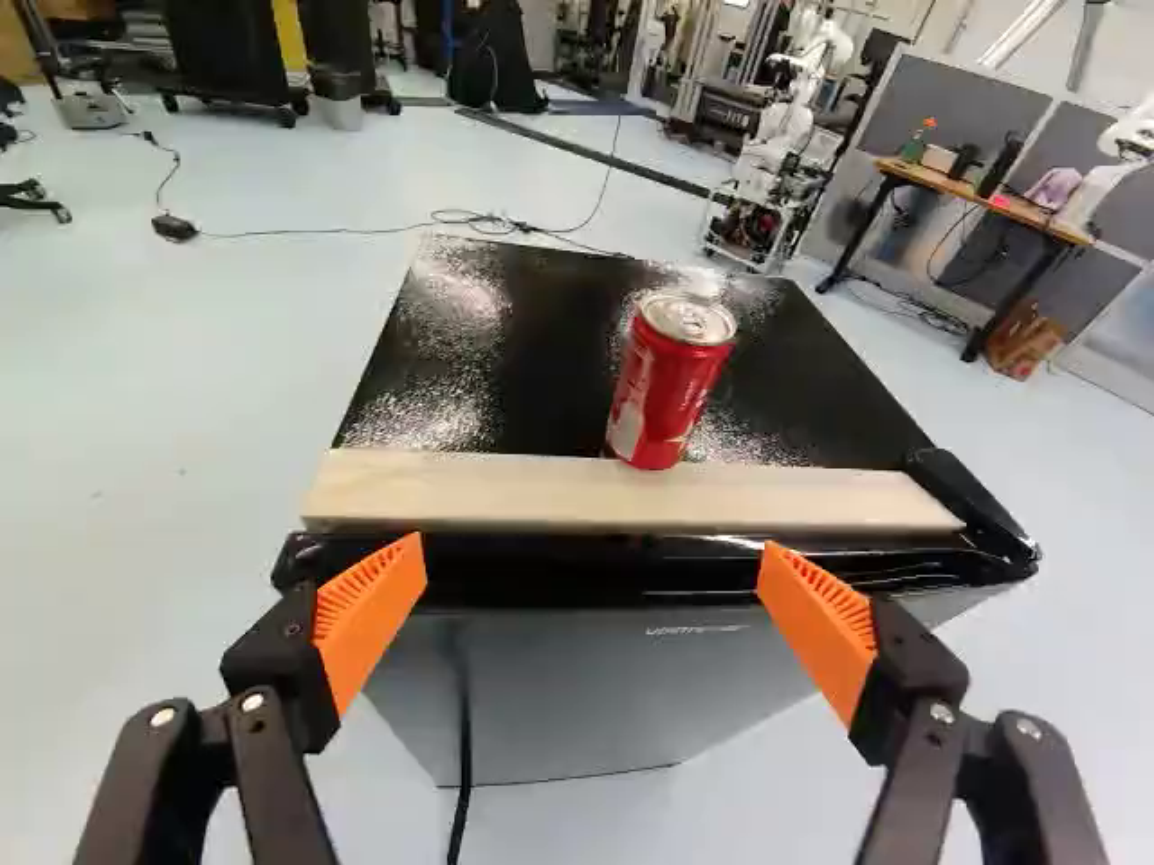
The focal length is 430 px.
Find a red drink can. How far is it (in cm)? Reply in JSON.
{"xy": [671, 381], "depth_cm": 23.6}
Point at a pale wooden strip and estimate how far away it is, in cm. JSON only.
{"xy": [595, 494], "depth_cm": 27.2}
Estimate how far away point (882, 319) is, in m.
2.631
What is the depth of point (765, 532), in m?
0.281
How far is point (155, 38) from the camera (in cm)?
349.2
